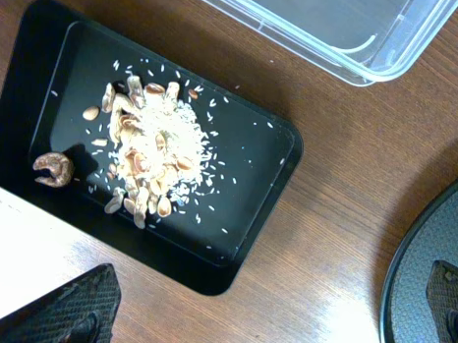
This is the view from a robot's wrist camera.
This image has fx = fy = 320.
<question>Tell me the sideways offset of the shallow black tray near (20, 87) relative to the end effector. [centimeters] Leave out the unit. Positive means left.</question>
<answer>23.9</answer>
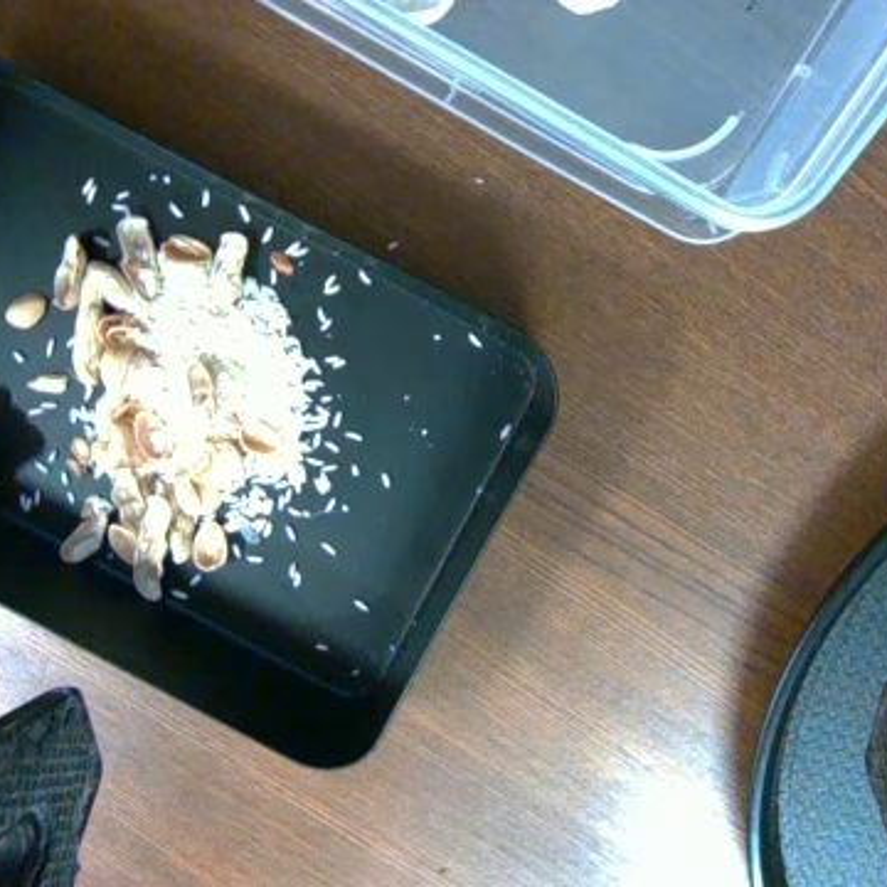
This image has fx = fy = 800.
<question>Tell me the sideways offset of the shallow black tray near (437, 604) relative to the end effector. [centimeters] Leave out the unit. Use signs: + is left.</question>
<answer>2.2</answer>
